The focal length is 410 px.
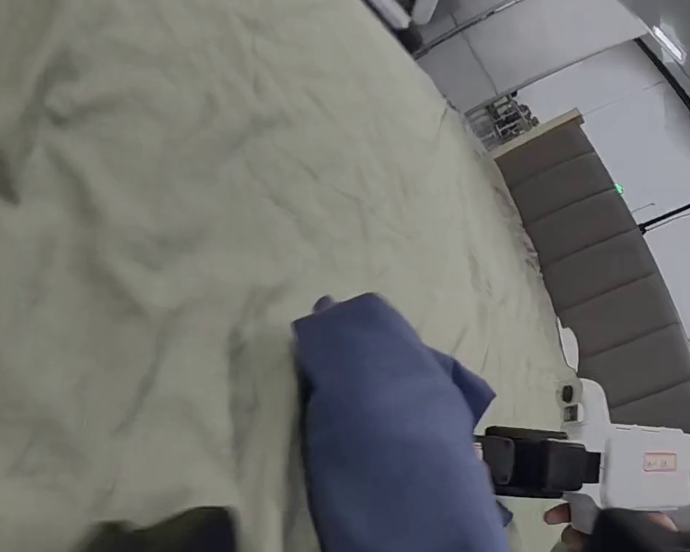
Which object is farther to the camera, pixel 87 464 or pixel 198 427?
pixel 198 427

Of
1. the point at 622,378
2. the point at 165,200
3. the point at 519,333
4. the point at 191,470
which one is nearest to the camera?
the point at 191,470

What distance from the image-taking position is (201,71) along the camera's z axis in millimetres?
257

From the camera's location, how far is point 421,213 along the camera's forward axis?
49.1 cm

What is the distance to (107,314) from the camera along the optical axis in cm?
14.2

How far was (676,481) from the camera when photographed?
0.770 feet

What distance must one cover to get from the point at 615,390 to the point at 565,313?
280 mm

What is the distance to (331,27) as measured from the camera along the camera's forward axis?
1.799ft

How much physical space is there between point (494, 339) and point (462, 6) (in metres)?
3.847

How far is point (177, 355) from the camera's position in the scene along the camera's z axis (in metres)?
0.159

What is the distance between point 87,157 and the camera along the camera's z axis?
16.1cm

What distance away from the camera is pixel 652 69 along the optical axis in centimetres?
626.3

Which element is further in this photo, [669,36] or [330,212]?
[669,36]

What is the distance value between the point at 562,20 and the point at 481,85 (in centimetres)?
87.1

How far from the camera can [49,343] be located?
0.119 m

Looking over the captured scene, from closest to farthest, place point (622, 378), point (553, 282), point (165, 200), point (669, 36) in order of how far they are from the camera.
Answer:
point (165, 200)
point (622, 378)
point (553, 282)
point (669, 36)

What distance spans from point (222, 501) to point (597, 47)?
3261 millimetres

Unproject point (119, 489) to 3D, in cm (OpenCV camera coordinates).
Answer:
(-7.8, 6.7, 11.4)

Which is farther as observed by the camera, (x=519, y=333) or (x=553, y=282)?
(x=553, y=282)

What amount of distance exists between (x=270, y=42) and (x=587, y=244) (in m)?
1.131

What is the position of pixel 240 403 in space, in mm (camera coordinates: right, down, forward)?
(-47, 54, 172)

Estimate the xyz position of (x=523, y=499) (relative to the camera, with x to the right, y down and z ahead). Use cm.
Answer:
(19.5, 25.1, 38.7)

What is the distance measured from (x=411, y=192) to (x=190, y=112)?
0.309 meters
